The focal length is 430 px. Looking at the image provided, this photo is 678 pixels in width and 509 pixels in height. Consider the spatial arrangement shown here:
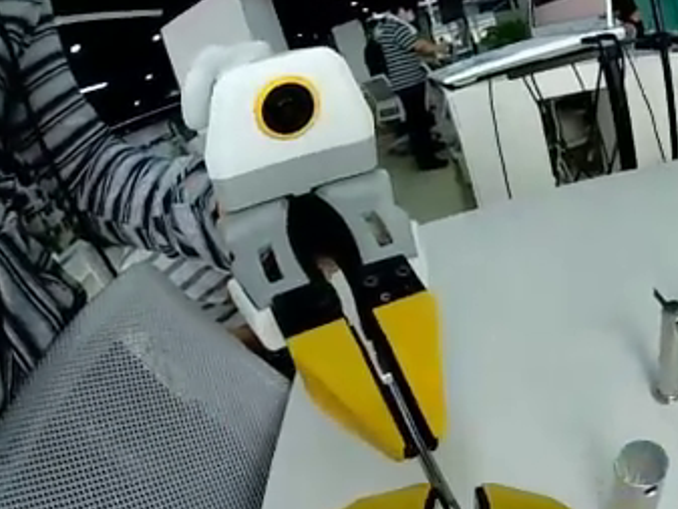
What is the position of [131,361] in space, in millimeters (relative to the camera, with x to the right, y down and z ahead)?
(-149, 68, 267)

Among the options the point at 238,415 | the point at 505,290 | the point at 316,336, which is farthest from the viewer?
the point at 505,290

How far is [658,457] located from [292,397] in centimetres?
26.6

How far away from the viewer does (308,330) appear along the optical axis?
13.2 cm

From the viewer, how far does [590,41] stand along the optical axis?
1.377 feet

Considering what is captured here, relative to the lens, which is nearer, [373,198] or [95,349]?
[373,198]

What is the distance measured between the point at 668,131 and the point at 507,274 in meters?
1.878

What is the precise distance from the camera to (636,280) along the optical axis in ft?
0.867

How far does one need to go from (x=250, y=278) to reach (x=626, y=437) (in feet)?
0.646

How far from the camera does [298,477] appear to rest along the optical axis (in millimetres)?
244

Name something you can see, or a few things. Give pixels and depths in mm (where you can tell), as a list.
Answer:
- mesh chair [107,473]
- cotter pin [413,435]: 107 mm

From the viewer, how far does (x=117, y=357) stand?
0.858ft

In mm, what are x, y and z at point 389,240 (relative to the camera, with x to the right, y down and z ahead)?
(20, -6, 165)

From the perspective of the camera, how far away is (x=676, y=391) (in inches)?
6.43

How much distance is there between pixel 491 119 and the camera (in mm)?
1796

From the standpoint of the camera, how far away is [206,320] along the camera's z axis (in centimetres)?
33.1

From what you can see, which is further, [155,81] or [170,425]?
[155,81]
